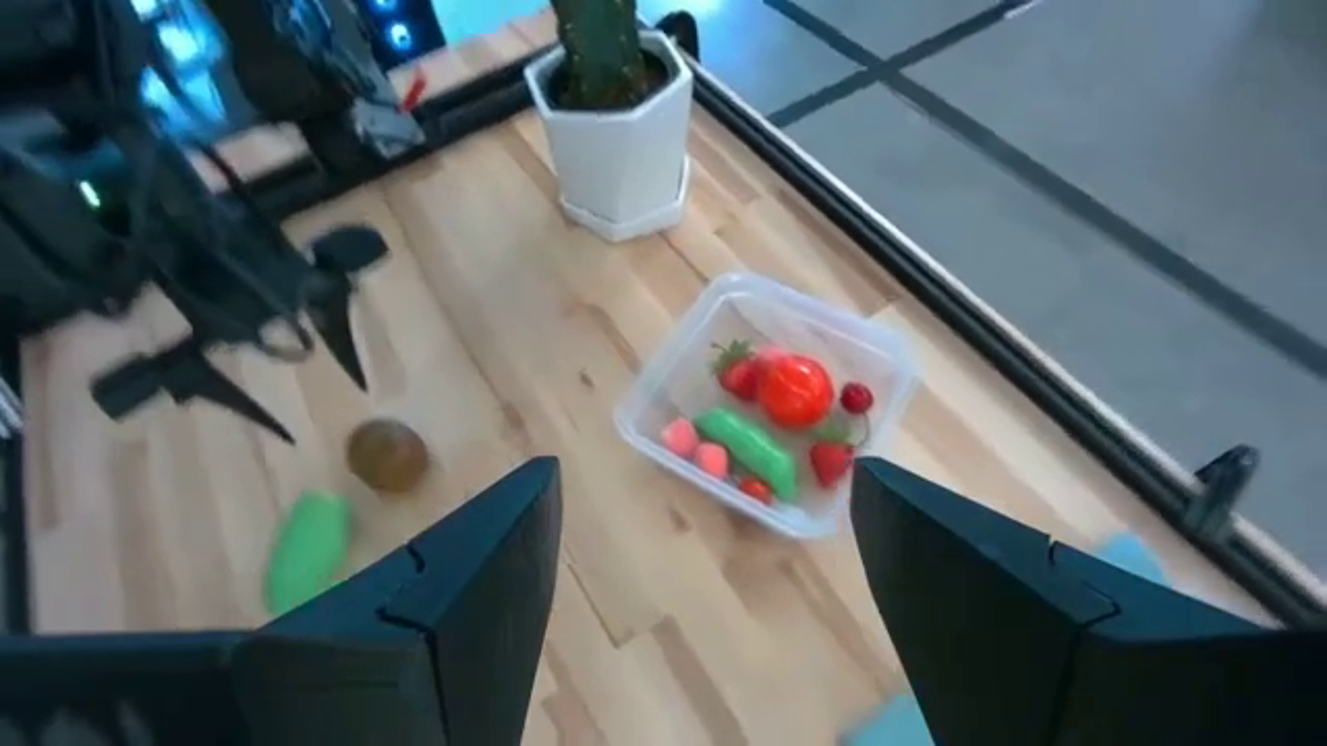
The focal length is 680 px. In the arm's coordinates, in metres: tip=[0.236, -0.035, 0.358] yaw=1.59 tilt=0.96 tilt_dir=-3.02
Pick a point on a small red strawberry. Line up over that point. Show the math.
Small red strawberry: at (739, 369)
Going straight down, the gripper lands at: (762, 734)
Offset right in the picture ≈ 0.002 m
Offset up in the picture ≈ 0.247 m
Picture right, in the arm's axes = (cos(yaw), sin(yaw)) = (cos(1.59), sin(1.59)) = (-0.019, 1.000)
Picture up, in the arm's axes = (-sin(yaw), cos(yaw)) = (-1.000, -0.019)
Move = offset right × picture right + offset up × picture up = 0.002 × (-0.019, 1.000) + 0.247 × (-1.000, -0.019) = (-0.247, -0.003) m
Goal = tip + move = (0.236, -0.035) + (-0.247, -0.003) = (-0.011, -0.038) m
Length of the move = √((-0.247)² + (-0.003)²) = 0.247 m
Lined up already (within 0.02 m)? 0.247 ≥ 0.02, so no
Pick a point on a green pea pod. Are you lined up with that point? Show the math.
Green pea pod: at (726, 427)
Going straight down, the gripper lands at: (762, 734)
Offset right in the picture ≈ -0.010 m
Offset up in the picture ≈ 0.197 m
Picture right, in the arm's axes = (cos(yaw), sin(yaw)) = (cos(1.59), sin(1.59)) = (-0.019, 1.000)
Picture up, in the arm's axes = (-sin(yaw), cos(yaw)) = (-1.000, -0.019)
Move = offset right × picture right + offset up × picture up = -0.010 × (-0.019, 1.000) + 0.197 × (-1.000, -0.019) = (-0.197, -0.014) m
Goal = tip + move = (0.236, -0.035) + (-0.197, -0.014) = (0.039, -0.049) m
Length of the move = √((-0.197)² + (-0.014)²) = 0.197 m
Lined up (within 0.02 m)? 0.197 ≥ 0.02, so no
